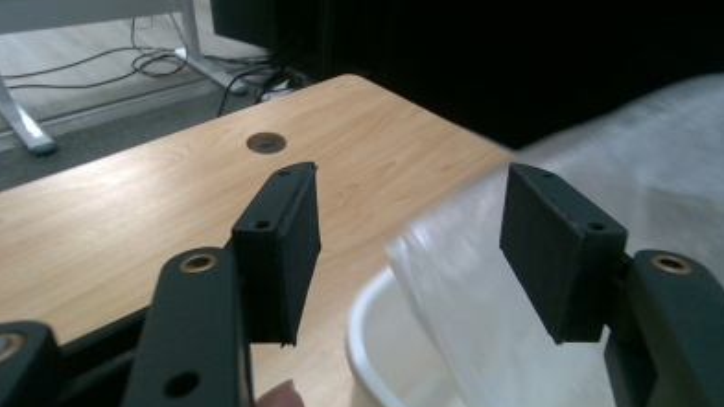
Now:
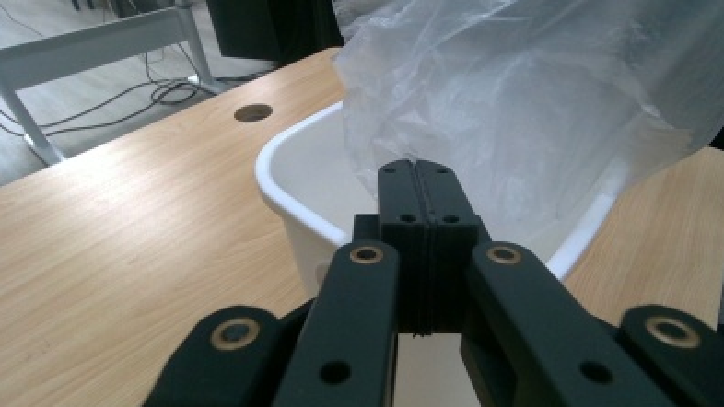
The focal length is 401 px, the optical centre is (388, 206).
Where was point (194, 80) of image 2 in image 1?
[181, 53]
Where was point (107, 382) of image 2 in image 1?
out of view
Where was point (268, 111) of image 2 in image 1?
[281, 142]
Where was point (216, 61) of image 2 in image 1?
[207, 38]
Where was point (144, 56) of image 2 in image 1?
[131, 20]
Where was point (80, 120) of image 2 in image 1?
[49, 77]
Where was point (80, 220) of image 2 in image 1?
[79, 252]
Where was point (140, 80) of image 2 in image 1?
[123, 43]
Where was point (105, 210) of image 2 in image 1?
[108, 244]
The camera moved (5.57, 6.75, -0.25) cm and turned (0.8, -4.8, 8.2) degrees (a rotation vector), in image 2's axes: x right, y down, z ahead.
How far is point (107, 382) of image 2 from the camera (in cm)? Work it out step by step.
Same point in image 1: out of view, so can't triangulate
Depth ≈ 25.0 cm
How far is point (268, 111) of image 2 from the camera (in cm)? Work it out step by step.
Same point in image 1: (281, 142)
Lens distortion: small
With the camera's turn undone = (281, 142) rotated by (-0.8, 4.8, -8.2) degrees = (309, 162)
Shift in y = 162 − 111 = 51 px
Pixels from centre = 162 − 206 = -44 px
Depth = (focal length × move down − pixels from centre × move ahead) ÷ shift = (401 × 6.75 − (-44) × (-0.25)) ÷ 51 = (2706.75 − 11) ÷ 51 = 2695.75 ÷ 51 = 52.9 cm
